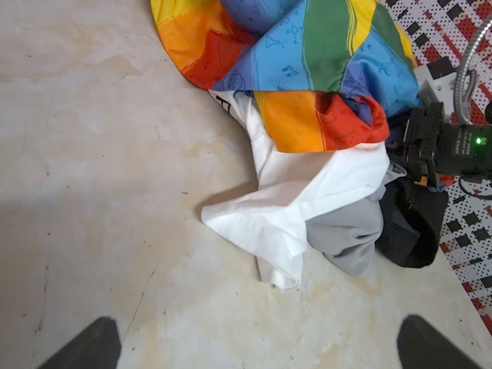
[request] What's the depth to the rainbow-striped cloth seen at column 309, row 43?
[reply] 295mm
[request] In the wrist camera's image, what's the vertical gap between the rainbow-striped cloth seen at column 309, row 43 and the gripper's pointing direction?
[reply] 58mm up
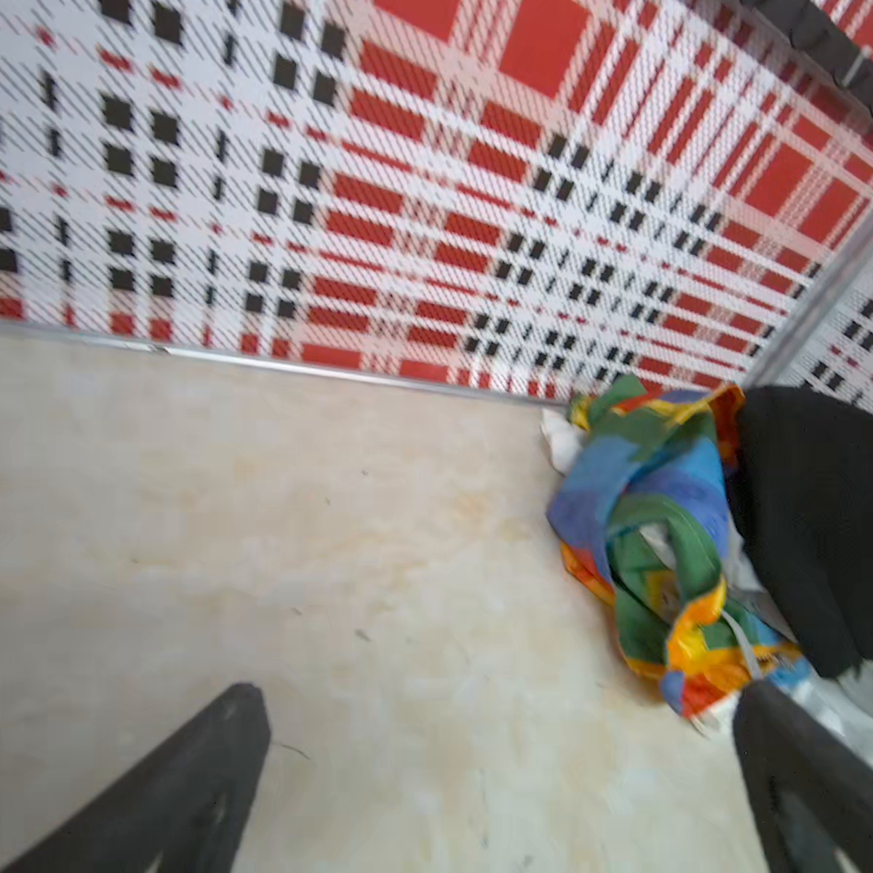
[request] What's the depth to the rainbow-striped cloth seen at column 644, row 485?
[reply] 395mm
